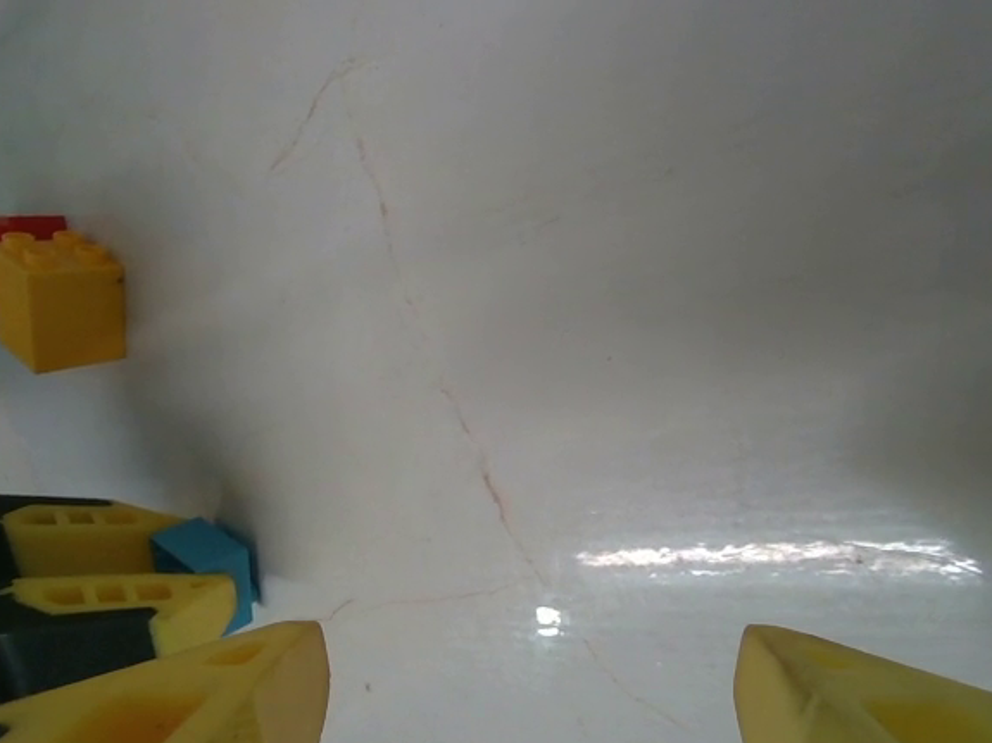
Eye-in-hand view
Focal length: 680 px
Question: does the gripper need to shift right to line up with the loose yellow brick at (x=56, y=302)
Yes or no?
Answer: No

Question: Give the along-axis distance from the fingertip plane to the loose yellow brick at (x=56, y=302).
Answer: Roughly 15.7cm

